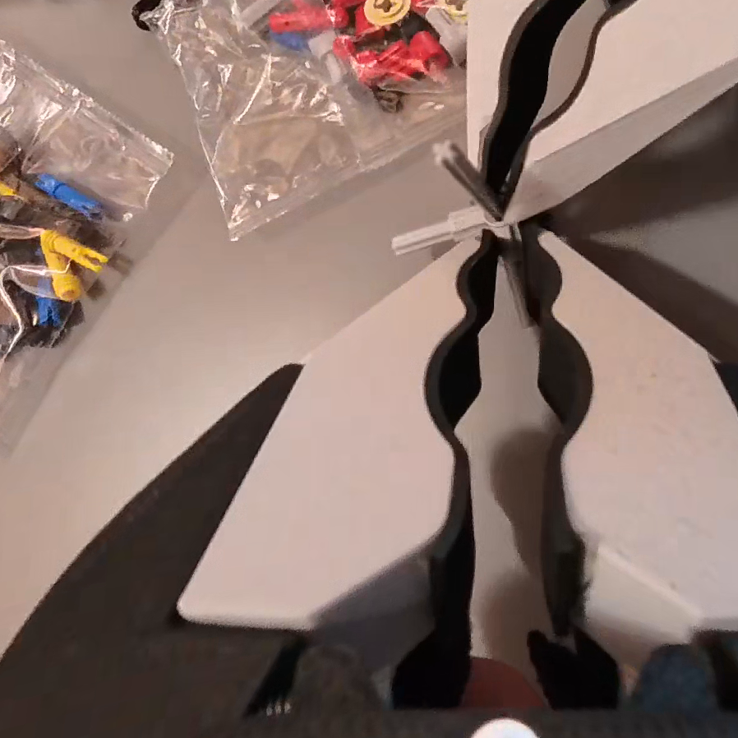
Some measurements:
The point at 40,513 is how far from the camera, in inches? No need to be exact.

8 in

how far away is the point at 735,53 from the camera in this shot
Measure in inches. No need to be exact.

3 in

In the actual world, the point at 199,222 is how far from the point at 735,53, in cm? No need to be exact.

15 cm

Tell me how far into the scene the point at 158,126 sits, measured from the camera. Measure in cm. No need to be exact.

21 cm

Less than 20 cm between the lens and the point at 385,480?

yes

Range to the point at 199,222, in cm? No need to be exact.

20 cm

